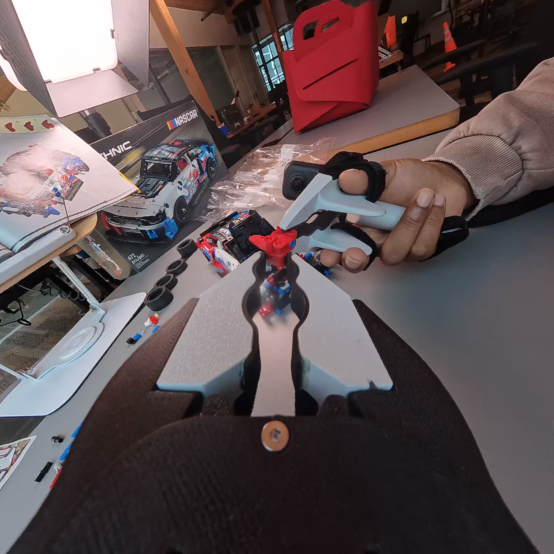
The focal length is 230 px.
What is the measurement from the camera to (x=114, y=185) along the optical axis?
0.461m

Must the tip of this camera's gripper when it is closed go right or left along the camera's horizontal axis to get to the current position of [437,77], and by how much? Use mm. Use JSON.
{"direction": "right", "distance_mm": 525}

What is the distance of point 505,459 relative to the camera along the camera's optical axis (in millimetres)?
130

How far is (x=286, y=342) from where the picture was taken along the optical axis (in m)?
0.248

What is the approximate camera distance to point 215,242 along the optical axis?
0.379m

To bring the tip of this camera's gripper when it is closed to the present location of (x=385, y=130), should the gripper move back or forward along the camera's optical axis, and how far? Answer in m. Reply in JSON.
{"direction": "forward", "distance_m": 0.404}

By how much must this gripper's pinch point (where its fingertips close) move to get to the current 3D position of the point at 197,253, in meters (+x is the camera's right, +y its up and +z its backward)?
(-0.178, 0.038, -0.368)

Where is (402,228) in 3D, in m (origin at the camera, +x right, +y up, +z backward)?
(0.100, 0.039, -0.186)

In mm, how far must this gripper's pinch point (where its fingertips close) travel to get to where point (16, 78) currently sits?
618

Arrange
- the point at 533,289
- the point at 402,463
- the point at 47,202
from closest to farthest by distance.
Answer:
the point at 402,463 < the point at 533,289 < the point at 47,202

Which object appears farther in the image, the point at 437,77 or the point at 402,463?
the point at 437,77

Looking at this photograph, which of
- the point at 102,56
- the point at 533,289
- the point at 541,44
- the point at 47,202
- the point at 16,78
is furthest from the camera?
the point at 541,44

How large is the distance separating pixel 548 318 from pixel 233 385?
0.784 feet

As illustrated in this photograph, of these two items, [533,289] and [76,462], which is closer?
[76,462]

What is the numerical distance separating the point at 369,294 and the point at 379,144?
1.587ft

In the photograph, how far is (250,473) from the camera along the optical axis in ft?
0.146

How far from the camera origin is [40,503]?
0.706ft

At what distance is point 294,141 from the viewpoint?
2.978 ft

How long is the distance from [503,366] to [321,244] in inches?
6.03

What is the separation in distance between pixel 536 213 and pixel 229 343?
0.353 metres

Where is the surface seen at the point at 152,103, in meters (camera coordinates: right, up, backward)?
(-2.314, 3.231, -4.319)

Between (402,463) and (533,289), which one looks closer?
(402,463)

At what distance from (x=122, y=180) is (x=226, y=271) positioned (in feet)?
1.056

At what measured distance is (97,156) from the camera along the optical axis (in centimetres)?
46.8

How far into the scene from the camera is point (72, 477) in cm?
4.7

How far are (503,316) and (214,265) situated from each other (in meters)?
0.355

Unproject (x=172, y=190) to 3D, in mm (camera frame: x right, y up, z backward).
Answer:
(-266, 219, -589)
